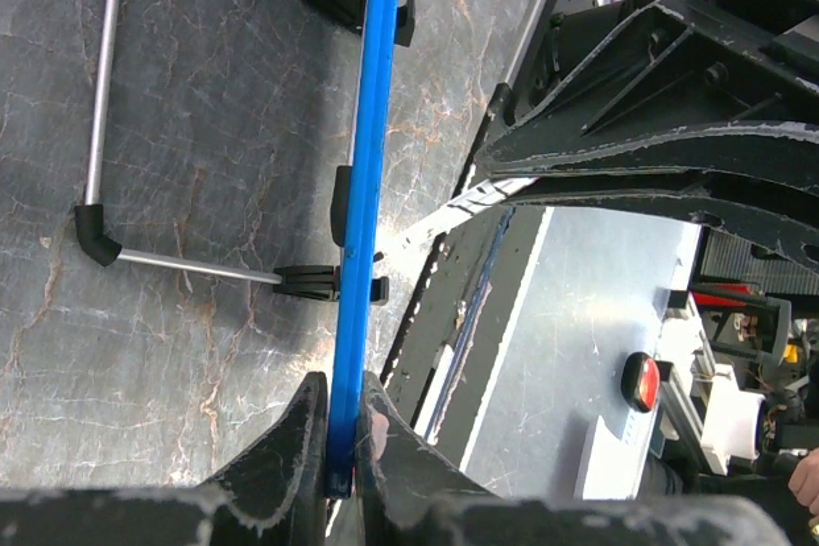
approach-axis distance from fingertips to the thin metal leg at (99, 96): 13cm
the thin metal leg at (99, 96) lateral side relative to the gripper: left
